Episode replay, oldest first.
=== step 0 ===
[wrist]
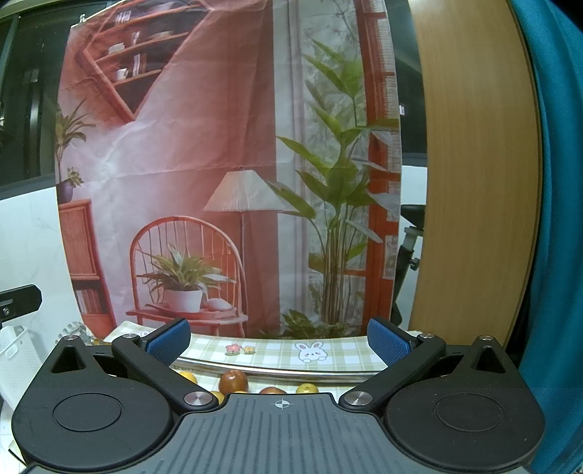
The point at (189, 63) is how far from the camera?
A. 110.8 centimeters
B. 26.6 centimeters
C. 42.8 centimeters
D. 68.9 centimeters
D. 68.9 centimeters
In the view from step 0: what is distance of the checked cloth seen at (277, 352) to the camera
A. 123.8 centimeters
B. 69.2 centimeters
B. 69.2 centimeters
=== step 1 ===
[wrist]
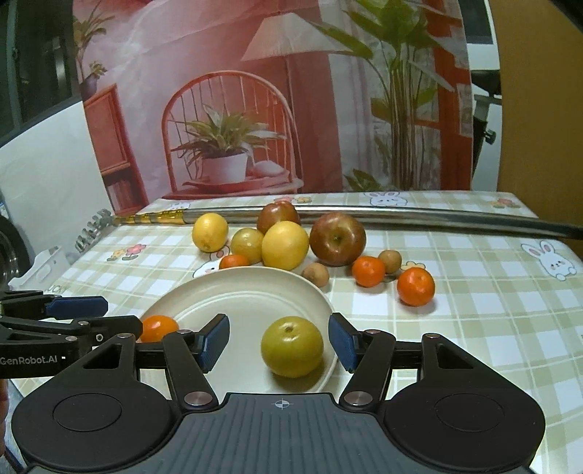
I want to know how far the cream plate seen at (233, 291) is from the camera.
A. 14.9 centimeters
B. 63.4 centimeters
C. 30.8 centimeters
C. 30.8 centimeters
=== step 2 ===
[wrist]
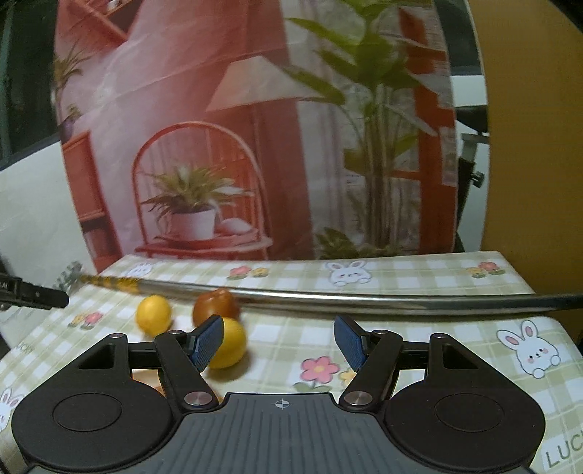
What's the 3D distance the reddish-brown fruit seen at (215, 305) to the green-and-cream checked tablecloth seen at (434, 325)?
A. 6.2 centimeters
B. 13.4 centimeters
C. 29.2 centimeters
C. 29.2 centimeters
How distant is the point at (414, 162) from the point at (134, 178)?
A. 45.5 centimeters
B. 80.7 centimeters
B. 80.7 centimeters
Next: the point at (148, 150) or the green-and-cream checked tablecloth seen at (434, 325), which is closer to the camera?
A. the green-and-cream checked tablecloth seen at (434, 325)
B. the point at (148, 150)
A. the green-and-cream checked tablecloth seen at (434, 325)
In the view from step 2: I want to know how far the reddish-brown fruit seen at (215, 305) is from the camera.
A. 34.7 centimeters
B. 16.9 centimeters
A. 34.7 centimeters
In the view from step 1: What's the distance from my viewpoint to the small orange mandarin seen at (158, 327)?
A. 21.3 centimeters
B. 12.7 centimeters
A. 21.3 centimeters
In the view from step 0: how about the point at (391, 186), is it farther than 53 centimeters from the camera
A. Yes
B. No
A. Yes
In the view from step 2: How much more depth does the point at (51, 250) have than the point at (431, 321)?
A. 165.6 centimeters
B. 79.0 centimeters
B. 79.0 centimeters
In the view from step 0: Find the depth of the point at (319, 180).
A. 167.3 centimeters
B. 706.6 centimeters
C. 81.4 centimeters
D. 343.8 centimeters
C. 81.4 centimeters
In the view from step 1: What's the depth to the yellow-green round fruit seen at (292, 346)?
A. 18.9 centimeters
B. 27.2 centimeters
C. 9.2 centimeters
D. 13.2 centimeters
A. 18.9 centimeters
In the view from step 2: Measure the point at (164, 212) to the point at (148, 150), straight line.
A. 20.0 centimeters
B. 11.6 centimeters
A. 20.0 centimeters
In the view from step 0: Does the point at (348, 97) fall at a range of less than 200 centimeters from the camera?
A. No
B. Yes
B. Yes
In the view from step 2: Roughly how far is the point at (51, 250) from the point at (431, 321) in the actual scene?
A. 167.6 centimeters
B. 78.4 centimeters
A. 167.6 centimeters
